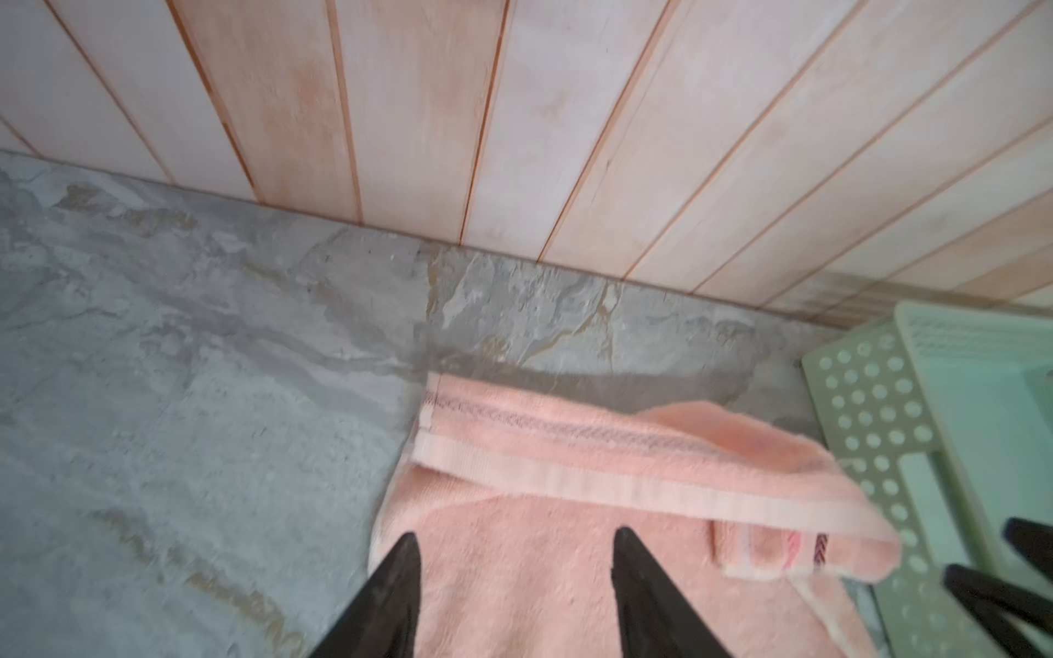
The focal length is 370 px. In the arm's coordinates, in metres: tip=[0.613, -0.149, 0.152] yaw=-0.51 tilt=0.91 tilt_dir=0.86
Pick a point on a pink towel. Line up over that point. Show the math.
Pink towel: at (524, 474)
Going straight down, the gripper lands at: (454, 533)
Gap right in the picture ~ 0.034 m
Gap up in the picture ~ 0.028 m
Picture right, in the arm's axes = (cos(yaw), sin(yaw)) = (cos(-0.51), sin(-0.51)) = (0.873, -0.488)
Picture up, in the arm's axes = (-sin(yaw), cos(yaw)) = (0.488, 0.873)
Move = gap right * picture right + gap up * picture up = 0.034 * (0.873, -0.488) + 0.028 * (0.488, 0.873) = (0.043, 0.008) m
Goal = tip + move = (0.613, -0.149) + (0.043, 0.008) = (0.656, -0.141) m
Distance to move = sqrt(0.043**2 + 0.008**2) = 0.044 m
Lined up before moving (within 0.02 m)? 0.044 >= 0.02, so no
